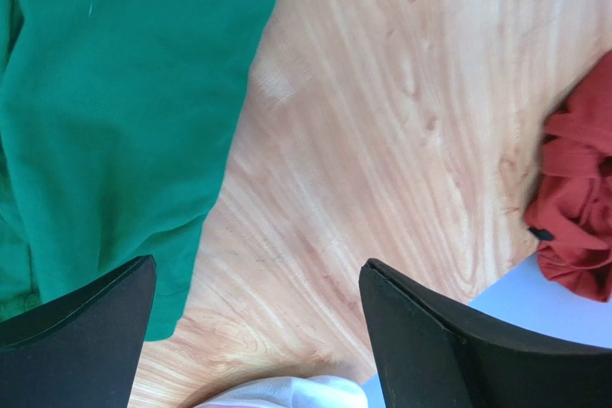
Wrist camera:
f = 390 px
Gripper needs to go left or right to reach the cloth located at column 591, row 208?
Right
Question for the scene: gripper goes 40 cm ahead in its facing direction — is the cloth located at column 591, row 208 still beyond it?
No
